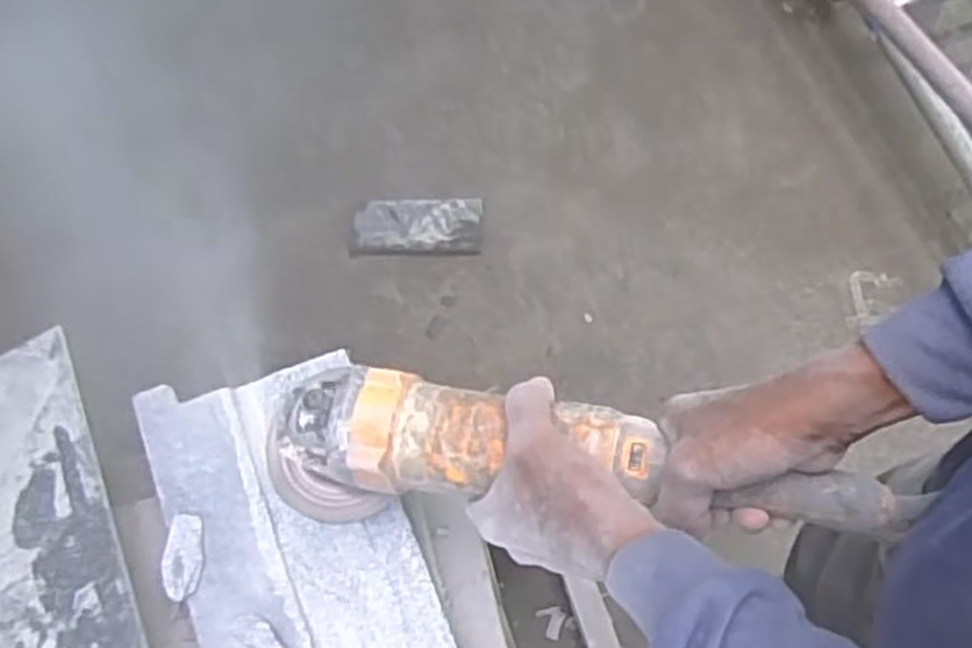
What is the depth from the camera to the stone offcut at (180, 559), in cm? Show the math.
Edges: (192, 514), (174, 603)
Actual size across the view ~ 6.0 cm
Apparent size = sqrt((192 - 174)**2 + (603 - 514)**2) = 91 px
Focal length ~ 890 px
Depth = focal length * actual size / apparent size = 890 * 6.0 / 91 = 58.7 cm
